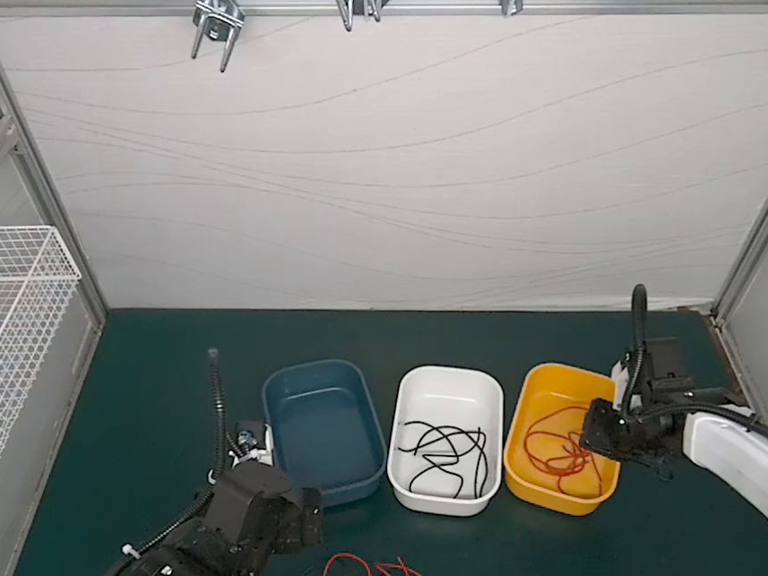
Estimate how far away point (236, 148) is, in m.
1.012
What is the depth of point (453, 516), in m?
0.968
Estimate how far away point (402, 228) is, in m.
1.128
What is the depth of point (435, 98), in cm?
93.4
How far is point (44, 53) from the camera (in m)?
0.893
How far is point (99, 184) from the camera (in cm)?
104.4
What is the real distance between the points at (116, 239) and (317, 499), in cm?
68.1
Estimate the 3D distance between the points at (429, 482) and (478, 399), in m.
0.172
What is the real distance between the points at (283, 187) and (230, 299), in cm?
26.6
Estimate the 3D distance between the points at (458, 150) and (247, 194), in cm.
34.8
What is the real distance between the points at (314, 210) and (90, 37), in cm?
39.3
